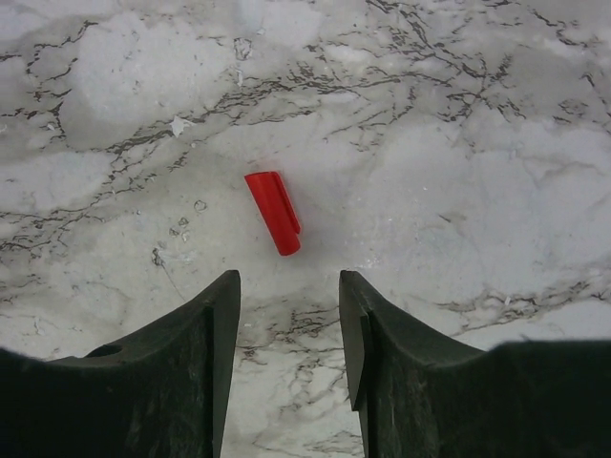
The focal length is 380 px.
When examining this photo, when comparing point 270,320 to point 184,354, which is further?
point 270,320

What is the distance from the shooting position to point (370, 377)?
7.9 cm

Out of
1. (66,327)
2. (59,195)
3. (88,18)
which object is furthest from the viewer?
(66,327)

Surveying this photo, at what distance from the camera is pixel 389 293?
0.20 metres

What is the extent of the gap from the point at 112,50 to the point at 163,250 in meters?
0.09

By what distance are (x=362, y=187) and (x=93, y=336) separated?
16.2cm

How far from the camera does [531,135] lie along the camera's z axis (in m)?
0.17

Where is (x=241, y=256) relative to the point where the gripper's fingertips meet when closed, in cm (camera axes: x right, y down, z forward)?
(-2.6, -0.6, 3.9)

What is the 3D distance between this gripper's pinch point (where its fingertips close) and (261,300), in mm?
54

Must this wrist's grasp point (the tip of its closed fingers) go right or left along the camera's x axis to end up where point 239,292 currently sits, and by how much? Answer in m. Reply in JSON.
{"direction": "left", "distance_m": 0.018}

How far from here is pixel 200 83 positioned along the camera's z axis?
161 mm

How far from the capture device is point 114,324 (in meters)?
0.20

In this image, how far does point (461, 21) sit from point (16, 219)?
0.22 meters

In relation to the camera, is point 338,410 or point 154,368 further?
point 338,410

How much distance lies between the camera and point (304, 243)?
0.19 meters

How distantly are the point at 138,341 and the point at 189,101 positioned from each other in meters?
0.12

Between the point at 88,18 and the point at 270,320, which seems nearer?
the point at 88,18

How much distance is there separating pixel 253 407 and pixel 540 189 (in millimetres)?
196

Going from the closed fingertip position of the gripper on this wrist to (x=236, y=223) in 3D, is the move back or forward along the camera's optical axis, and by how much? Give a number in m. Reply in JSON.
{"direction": "forward", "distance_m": 0.034}

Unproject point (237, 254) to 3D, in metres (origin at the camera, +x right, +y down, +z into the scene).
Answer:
(-0.035, 0.012, 0.188)

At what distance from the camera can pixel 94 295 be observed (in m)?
0.19

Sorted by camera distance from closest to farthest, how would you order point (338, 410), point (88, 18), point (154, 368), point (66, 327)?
point (154, 368) → point (88, 18) → point (66, 327) → point (338, 410)

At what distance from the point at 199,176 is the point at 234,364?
0.348 feet

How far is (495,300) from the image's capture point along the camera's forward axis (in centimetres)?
20.4

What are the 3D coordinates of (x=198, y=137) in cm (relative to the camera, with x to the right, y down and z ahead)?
(-4.9, -4.2, 16.9)

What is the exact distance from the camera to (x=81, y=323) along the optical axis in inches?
7.74

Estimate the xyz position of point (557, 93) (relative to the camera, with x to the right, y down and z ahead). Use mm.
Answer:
(114, -63, 170)
